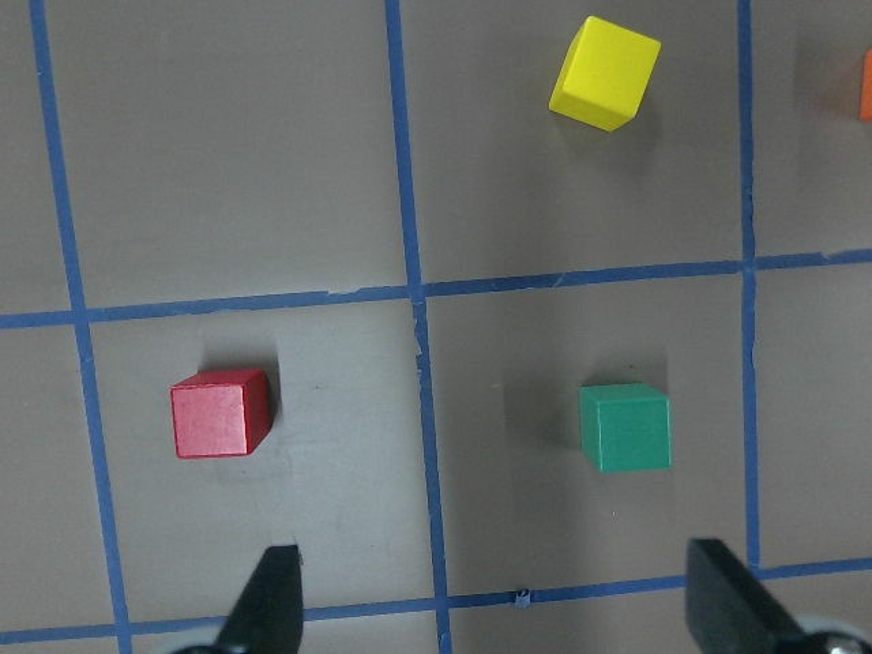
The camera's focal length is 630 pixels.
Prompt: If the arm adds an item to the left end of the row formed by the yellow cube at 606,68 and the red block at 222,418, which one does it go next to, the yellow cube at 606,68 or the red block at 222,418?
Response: the red block

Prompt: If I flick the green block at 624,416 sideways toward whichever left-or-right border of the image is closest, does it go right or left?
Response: right

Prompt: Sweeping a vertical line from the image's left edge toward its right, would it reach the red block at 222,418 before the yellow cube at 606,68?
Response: yes

